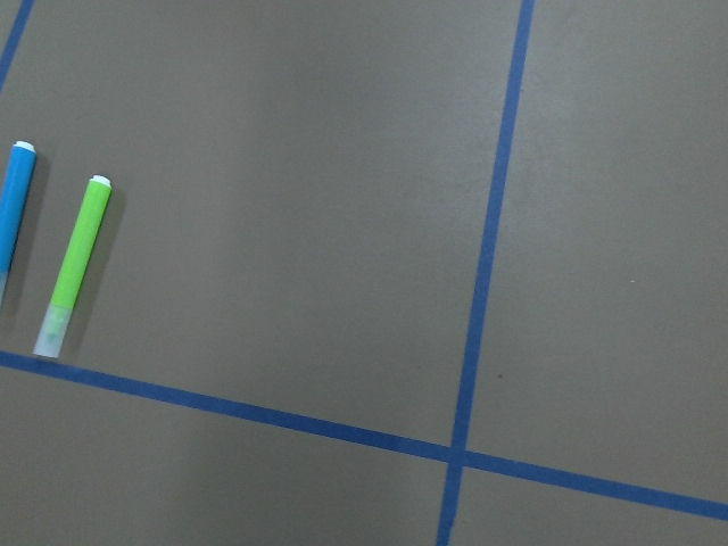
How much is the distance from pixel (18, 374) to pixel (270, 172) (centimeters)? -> about 22.7cm
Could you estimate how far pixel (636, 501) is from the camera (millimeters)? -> about 335mm
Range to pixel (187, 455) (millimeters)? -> about 351mm
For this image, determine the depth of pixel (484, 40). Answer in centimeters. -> about 41.1cm
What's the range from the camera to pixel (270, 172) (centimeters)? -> about 39.2cm
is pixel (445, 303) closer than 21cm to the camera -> no
